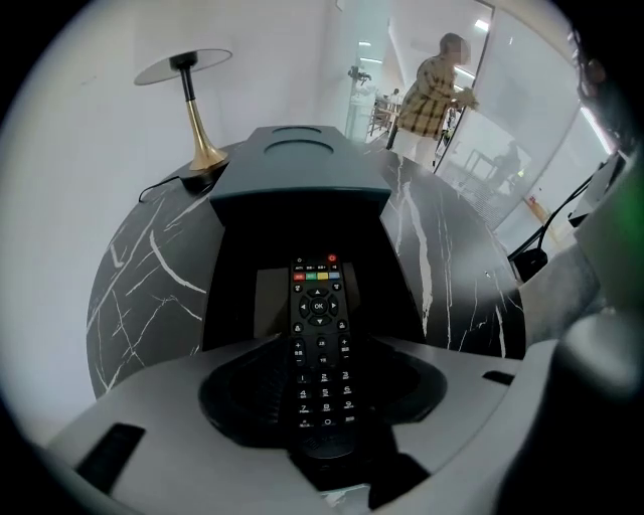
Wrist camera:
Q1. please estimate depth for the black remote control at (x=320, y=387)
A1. 8.2 cm

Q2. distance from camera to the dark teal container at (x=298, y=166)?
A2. 12.8 cm

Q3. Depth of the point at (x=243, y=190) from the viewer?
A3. 9.8 cm

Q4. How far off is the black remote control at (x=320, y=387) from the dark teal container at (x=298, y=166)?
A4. 17.9 cm

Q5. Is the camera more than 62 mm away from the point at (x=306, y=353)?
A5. yes

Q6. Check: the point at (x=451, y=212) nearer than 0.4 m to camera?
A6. yes

